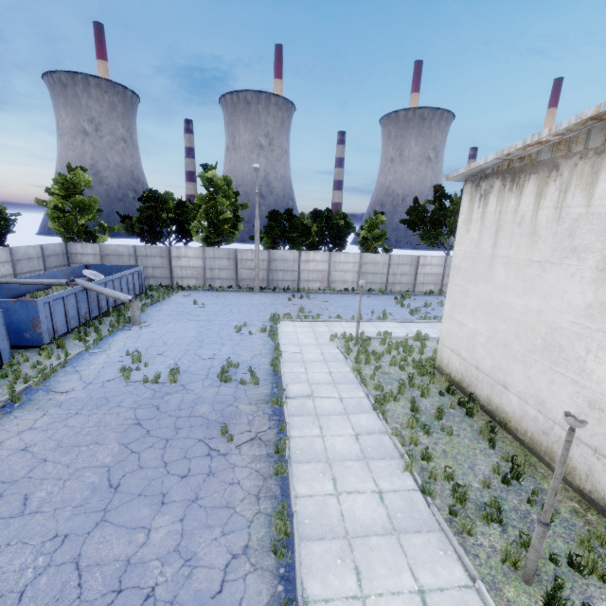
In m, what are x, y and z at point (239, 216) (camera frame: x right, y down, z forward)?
(-6.24, -8.46, 29.59)

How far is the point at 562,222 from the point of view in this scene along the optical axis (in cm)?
775

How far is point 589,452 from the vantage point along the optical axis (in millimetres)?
7031

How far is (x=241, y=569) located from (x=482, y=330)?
9.77 m

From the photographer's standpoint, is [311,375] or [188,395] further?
[311,375]

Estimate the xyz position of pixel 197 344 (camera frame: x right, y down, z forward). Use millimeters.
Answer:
(-5292, 2065, 15188)

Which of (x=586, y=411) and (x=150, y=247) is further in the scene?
(x=150, y=247)

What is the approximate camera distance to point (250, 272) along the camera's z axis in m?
28.1

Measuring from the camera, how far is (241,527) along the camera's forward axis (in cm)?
611

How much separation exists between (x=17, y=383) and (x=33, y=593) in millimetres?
8622

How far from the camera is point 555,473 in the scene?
4844 mm

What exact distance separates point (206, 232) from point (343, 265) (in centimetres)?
1284

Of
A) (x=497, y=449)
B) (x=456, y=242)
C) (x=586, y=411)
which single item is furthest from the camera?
(x=456, y=242)

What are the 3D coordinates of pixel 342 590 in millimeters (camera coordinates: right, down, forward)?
(666, 4868, 5133)

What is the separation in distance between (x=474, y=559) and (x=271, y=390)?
724 cm

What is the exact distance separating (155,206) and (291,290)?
15.3 metres

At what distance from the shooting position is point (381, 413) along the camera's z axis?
9938 mm

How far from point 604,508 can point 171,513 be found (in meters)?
9.42

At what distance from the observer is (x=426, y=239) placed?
33312mm

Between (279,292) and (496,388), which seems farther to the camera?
(279,292)

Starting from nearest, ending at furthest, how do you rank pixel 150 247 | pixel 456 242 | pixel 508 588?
pixel 508 588 < pixel 456 242 < pixel 150 247

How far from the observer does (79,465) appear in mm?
7465

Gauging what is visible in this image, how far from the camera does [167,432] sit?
877 cm
